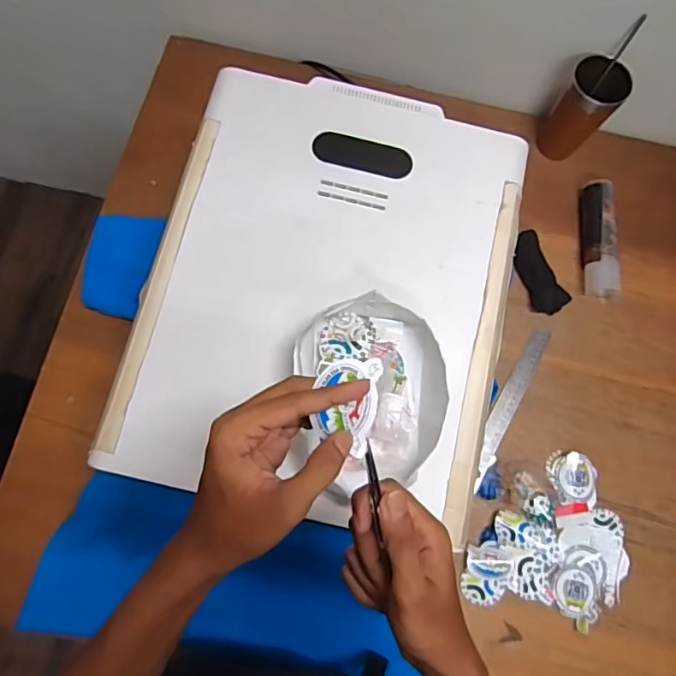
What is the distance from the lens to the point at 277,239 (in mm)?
592

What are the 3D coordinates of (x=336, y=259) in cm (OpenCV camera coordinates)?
(-0.1, -9.0, 59.5)

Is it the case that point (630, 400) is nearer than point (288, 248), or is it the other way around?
point (288, 248)

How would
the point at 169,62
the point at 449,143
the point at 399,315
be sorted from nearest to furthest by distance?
the point at 399,315
the point at 449,143
the point at 169,62

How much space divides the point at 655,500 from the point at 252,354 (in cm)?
59.7

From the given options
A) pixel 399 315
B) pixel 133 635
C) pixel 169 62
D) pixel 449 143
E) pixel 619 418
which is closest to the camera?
pixel 133 635

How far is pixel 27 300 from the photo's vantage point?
1551 mm

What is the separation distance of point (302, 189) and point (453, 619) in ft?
1.531

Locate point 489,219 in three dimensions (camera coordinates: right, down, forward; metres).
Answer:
(0.180, -0.141, 0.618)

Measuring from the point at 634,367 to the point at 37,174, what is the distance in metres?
1.744

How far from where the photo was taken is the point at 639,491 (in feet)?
2.389

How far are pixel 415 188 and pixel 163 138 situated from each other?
1.461 ft

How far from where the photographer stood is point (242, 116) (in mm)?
632

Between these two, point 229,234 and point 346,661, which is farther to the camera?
point 346,661

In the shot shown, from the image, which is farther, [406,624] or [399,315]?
[399,315]

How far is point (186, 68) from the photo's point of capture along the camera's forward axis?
2.861 feet

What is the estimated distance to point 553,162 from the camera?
33.60 inches

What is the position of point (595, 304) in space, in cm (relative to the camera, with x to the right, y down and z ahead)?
(38.4, -5.0, 77.2)

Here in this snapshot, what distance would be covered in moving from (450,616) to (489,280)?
377mm

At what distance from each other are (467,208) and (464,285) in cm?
9.7

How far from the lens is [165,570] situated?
32.2 cm

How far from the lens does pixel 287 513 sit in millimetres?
309

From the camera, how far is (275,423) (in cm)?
31.8
